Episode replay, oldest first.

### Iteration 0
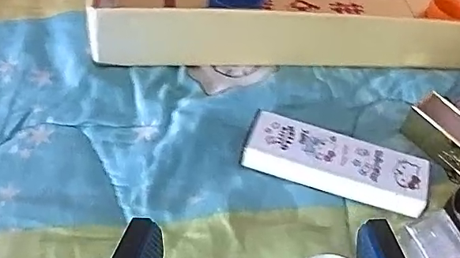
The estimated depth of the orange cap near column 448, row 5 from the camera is 29.2 centimeters.

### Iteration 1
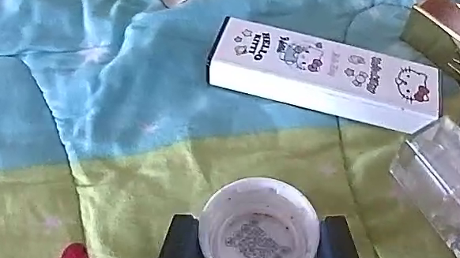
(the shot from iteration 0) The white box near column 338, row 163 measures 2.6 centimeters across.
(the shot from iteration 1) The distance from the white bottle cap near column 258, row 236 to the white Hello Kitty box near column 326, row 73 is 5.9 centimeters.
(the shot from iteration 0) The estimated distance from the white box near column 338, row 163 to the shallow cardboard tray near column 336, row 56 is 6.9 centimeters.
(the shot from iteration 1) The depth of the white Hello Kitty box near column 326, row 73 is 15.6 centimeters.
